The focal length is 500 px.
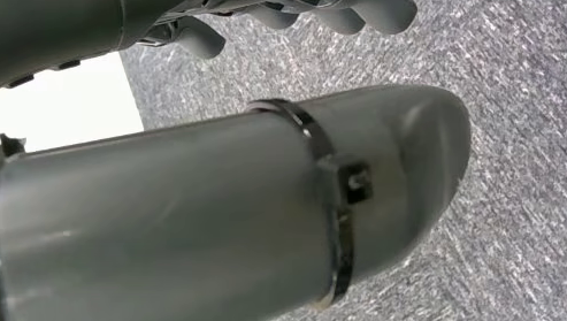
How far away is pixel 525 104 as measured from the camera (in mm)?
518

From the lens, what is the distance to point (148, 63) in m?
1.131

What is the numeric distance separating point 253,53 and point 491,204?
0.473 m

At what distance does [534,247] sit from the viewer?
51.7 cm

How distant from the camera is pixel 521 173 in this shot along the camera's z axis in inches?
20.65

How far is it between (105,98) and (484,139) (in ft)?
3.003

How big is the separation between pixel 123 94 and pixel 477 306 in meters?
0.950

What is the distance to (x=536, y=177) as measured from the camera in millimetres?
513

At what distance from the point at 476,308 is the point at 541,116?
0.225m

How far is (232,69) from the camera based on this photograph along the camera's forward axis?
0.896 metres

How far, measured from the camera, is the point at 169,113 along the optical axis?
107.1 centimetres

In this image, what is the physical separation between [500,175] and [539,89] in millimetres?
99

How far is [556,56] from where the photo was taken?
49.2cm

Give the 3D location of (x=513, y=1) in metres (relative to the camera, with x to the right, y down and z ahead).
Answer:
(0.241, -0.167, 0.521)

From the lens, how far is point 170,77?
1.063 meters

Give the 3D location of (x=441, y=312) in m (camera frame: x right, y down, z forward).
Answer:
(0.188, 0.182, 0.603)

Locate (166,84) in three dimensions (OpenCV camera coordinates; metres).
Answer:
(-0.255, -0.165, 1.075)

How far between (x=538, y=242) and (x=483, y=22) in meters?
0.241
